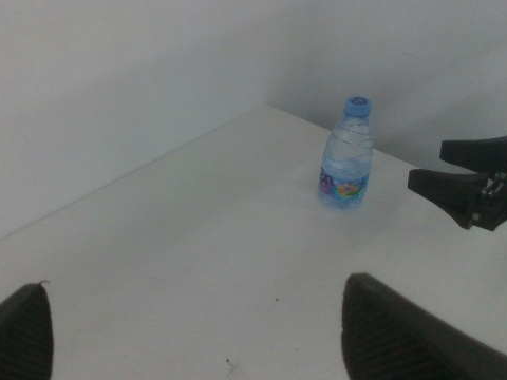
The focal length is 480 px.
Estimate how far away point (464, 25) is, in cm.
74.2
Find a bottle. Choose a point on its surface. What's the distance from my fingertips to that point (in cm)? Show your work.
Where the fingertips would meet: pixel (198, 315), depth ≈ 11.9 cm
Bottle: pixel (348, 152), depth ≈ 63.1 cm
Forward = object depth - fingertip depth = 63.1 - 11.9 = 51.2 cm
Right of the fingertips ≈ 21.3 cm
Down from the fingertips ≈ -8.1 cm
Total distance = √(forward² + right² + down²) = √(51.2² + 21.3² + (-8.1)²) = 56.0 cm
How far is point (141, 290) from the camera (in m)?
0.617
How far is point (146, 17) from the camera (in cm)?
69.0
